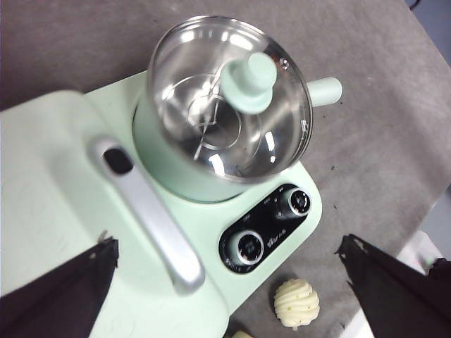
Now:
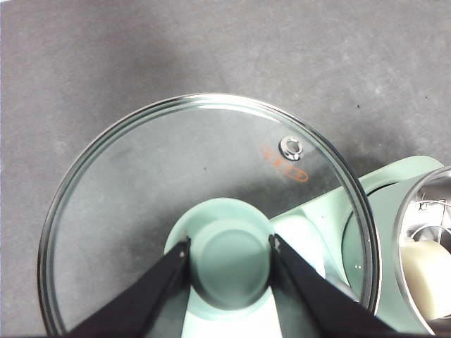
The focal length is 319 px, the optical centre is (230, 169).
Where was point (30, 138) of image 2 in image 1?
out of view
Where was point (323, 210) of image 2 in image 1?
[111, 97]
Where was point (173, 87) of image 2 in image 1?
out of view
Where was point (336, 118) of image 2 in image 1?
[133, 30]
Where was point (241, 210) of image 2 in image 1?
moved
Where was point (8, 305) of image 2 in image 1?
out of view
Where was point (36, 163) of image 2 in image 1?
out of view
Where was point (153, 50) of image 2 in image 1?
out of view
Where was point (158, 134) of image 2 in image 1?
out of view
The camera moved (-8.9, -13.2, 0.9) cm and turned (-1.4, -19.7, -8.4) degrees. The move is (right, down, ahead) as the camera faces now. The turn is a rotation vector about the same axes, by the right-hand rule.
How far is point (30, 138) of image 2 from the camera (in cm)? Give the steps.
In image 1: out of view, so can't triangulate
Estimated depth ≈ 36.5 cm
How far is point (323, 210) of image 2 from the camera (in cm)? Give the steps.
In image 1: (111, 97)
Lens distortion: small
Without the rotation = (111, 97) rotated by (1.4, 19.7, 8.4) degrees = (237, 85)
Disparity in y = 85 - 210 = -125 px
Pixels from centre = 85 - 169 = -84 px
Depth = (focal length * move down - pixels from centre * move ahead) / disparity = (319 * (-13.2) - (-84) * 0.9) / (-125) = (-4210.8 - (-75.6)) / (-125) = -4135.2 / (-125) = 33.1 cm
